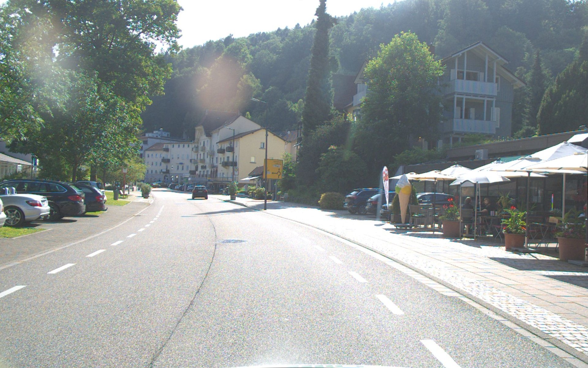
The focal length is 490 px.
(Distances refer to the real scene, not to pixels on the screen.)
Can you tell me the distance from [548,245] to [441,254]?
15.9ft

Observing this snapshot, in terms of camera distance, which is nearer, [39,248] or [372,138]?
[39,248]

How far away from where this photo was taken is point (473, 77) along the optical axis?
47399mm

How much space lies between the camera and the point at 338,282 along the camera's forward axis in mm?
7848

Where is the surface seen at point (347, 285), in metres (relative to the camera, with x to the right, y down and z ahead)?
(0.75, 1.53, 7.56)

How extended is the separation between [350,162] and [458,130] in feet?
33.9

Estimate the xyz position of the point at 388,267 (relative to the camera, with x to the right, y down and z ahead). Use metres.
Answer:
(1.68, 1.55, 9.29)

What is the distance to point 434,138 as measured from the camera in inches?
1627

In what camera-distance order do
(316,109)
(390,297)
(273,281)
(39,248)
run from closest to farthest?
(390,297)
(273,281)
(39,248)
(316,109)

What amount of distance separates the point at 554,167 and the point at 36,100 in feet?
47.3

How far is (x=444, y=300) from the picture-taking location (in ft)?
21.5

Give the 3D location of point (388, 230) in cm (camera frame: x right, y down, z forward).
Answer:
(331, 173, 1834)

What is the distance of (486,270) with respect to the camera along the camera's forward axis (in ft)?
30.3

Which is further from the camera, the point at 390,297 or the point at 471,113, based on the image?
the point at 471,113

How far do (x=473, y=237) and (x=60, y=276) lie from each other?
12636 mm

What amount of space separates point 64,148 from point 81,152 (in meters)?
3.96

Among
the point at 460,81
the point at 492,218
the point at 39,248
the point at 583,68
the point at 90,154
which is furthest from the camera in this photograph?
the point at 460,81

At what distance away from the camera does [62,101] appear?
1339 centimetres

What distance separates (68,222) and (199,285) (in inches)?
527

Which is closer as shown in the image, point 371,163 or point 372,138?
point 372,138

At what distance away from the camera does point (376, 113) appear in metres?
41.4

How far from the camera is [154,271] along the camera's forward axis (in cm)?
878

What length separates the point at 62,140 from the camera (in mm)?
24633
